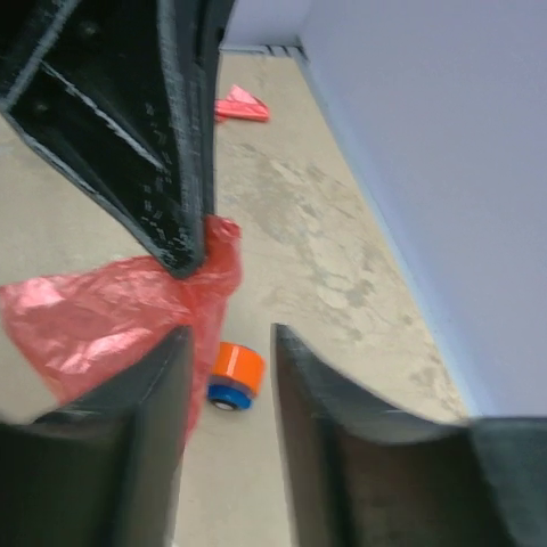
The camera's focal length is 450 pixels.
If the right half of the photo were blacked out, could you still see the part of the bag at pixel (92, 319)?

Yes

For someone behind the camera facing the same way, is the bag at pixel (92, 319) on their left-hand side?

Yes

